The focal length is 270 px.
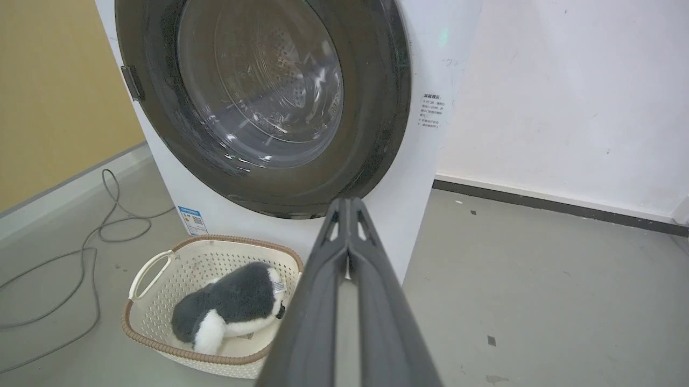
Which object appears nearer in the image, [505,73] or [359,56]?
[359,56]

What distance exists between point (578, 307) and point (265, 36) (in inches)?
36.26

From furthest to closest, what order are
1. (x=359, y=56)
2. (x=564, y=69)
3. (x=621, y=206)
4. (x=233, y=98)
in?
(x=621, y=206), (x=564, y=69), (x=233, y=98), (x=359, y=56)

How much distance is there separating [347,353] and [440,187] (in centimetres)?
68.7

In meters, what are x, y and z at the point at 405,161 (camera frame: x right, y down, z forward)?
(0.099, -0.048, 0.423)

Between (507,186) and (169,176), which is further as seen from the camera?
(507,186)

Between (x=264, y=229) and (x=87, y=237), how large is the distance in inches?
24.00

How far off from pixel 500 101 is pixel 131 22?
35.24 inches

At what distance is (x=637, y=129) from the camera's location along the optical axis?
720 millimetres

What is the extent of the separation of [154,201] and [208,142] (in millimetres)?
601

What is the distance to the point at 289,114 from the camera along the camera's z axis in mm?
483

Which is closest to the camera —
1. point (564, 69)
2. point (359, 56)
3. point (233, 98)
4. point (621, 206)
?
point (359, 56)

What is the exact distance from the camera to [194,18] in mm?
401

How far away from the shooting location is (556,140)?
803mm

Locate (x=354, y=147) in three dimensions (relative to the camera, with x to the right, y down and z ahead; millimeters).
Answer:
(18, -67, 402)

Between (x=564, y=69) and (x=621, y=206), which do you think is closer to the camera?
(x=564, y=69)

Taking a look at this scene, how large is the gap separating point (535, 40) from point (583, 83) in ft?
0.612

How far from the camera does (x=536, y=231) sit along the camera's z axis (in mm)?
858

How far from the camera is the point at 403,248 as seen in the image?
1.760 feet

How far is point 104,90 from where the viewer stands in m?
0.923

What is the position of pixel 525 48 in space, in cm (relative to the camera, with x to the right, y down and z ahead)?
(49.3, -38.9, 69.3)

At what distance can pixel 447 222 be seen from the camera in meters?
0.885

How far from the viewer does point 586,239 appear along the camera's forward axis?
83.2 cm
